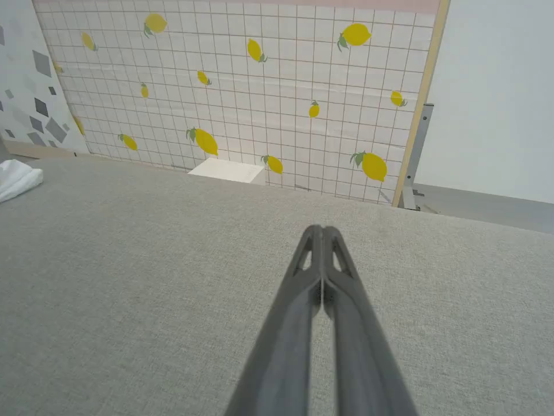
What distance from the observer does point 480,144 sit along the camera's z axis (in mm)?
894

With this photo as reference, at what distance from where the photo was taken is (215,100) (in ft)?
3.15

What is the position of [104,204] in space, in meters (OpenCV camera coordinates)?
(-0.239, -0.005, 0.425)

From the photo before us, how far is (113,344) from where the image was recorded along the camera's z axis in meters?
0.24

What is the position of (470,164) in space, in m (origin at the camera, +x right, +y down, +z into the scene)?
(0.689, -0.156, 0.940)

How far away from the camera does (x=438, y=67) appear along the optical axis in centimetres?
82.6

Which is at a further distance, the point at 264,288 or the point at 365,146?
the point at 365,146

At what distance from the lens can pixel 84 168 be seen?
543 mm

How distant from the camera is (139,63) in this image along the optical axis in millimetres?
985

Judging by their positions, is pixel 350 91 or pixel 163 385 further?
pixel 350 91

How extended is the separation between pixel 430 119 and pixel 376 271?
0.83m

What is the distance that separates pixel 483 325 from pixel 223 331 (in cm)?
22.9

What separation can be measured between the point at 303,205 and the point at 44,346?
1.012 ft

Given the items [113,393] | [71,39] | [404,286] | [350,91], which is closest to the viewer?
[113,393]

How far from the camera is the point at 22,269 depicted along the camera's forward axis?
0.32 meters

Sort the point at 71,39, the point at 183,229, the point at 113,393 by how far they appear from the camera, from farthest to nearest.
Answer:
the point at 71,39
the point at 183,229
the point at 113,393

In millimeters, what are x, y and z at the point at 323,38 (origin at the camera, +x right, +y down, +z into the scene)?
(125, -456, 750)

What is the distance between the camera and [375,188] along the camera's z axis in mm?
920

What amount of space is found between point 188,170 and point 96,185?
685mm

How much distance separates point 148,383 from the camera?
0.715ft

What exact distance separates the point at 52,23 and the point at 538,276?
1458 mm

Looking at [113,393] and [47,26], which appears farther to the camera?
[47,26]

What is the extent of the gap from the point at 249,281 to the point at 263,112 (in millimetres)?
739
